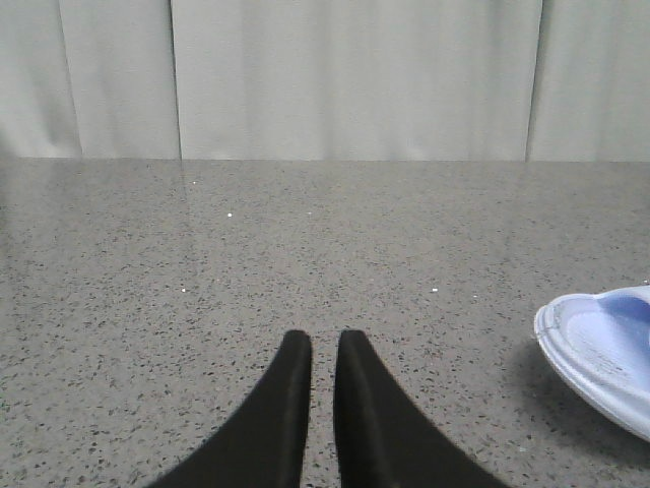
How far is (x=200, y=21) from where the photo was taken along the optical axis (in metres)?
0.56

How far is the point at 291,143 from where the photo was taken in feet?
2.02

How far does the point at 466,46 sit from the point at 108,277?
46.1 centimetres

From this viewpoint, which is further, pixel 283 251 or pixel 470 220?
pixel 470 220

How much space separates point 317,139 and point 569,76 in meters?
0.31

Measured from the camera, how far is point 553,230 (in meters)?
0.43

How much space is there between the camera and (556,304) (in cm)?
24.4

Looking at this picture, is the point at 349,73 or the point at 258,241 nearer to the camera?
the point at 258,241

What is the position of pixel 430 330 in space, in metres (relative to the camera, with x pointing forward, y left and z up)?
(0.291, -0.061, -0.062)

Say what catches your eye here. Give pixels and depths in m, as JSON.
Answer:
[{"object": "table", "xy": [305, 244], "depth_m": 0.402}, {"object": "pale blue slipper", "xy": [601, 354], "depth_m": 0.229}]

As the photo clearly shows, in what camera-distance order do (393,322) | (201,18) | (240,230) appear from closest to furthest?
(393,322) < (240,230) < (201,18)

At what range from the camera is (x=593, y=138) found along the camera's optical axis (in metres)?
0.64

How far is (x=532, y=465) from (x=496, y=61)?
0.50 meters

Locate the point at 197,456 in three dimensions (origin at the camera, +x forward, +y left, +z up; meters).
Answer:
(0.067, 0.017, -0.031)

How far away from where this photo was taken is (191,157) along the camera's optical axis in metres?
0.62

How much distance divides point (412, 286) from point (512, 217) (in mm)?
172

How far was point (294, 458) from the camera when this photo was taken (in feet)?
0.22

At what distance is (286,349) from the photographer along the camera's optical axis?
10.0cm
